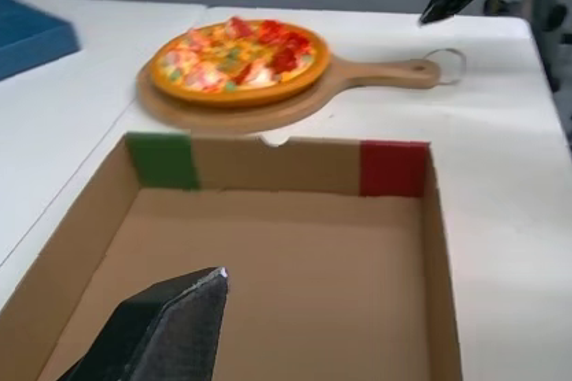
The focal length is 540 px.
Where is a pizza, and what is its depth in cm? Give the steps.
Location: (233, 55)
Edges: (157, 58), (313, 49)
Size in pixels = sqrt((313 - 157)^2 + (58 - 49)^2) = 156 px
Physical size ≈ 14.2 cm
Depth = focal length * physical size / size in pixels = 540 * 14.2 / 156 = 49.2 cm
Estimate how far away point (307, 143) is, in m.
0.355
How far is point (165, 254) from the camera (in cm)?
34.2
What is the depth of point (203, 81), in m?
0.460
